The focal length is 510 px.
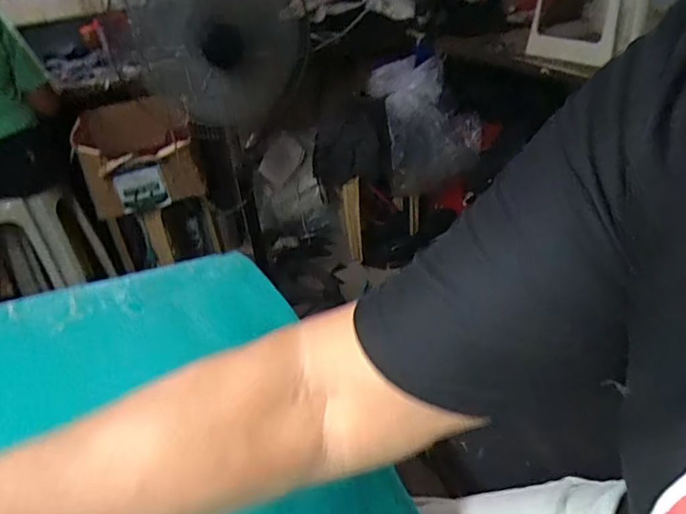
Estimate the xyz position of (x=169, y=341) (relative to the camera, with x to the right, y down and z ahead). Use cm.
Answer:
(-19.6, 9.5, 56.9)

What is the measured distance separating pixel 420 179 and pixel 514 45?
1.595 ft

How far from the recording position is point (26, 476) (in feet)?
0.77

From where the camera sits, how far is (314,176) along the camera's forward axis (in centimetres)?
189.7

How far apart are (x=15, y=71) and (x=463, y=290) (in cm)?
173.1

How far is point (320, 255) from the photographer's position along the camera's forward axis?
2017 millimetres

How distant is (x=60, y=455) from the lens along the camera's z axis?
243 millimetres

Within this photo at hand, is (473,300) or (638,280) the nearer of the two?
(638,280)

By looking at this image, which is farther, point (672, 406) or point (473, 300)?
point (473, 300)

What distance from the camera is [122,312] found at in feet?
1.91

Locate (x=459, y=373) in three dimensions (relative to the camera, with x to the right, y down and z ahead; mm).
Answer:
(55, 55, 239)

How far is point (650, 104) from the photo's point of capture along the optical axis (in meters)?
0.17

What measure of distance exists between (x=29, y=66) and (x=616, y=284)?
6.061 feet

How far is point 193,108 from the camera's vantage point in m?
1.61

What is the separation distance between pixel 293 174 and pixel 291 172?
0.01 metres

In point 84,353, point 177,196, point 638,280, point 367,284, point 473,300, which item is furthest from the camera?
point 367,284

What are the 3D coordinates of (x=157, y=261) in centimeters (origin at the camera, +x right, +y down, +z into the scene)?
(-76.6, 1.8, 208.5)

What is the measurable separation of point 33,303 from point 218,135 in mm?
1014

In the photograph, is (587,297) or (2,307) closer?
(587,297)

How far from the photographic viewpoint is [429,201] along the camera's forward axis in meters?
1.84

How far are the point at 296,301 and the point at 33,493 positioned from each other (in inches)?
63.10

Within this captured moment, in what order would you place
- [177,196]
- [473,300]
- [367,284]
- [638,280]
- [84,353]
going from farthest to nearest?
[367,284] > [177,196] > [84,353] > [473,300] > [638,280]

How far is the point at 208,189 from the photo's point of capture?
1.64 metres
